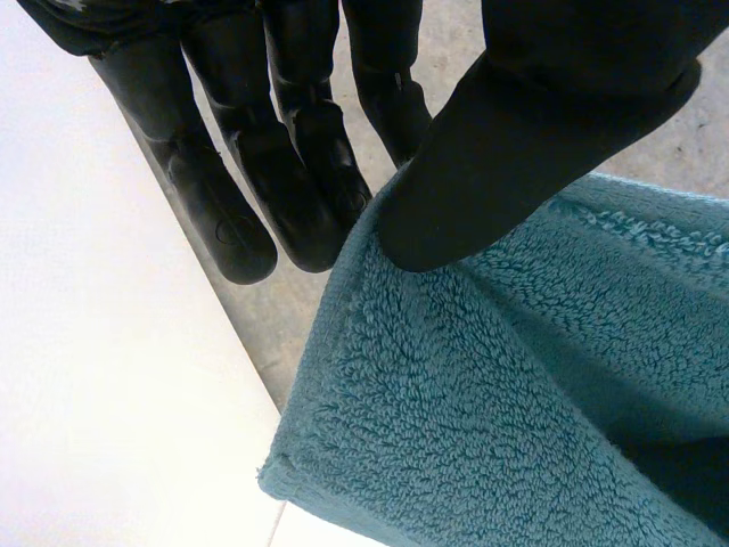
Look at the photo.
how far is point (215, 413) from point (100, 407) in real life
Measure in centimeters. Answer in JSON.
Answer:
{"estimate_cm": 15.3}
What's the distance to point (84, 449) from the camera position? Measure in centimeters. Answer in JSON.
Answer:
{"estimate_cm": 33.4}
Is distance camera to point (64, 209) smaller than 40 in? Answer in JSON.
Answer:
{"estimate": true}
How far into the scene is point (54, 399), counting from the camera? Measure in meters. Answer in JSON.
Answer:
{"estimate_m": 0.333}
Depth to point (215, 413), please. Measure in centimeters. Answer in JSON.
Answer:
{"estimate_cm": 50.5}
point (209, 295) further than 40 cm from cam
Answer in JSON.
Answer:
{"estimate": true}
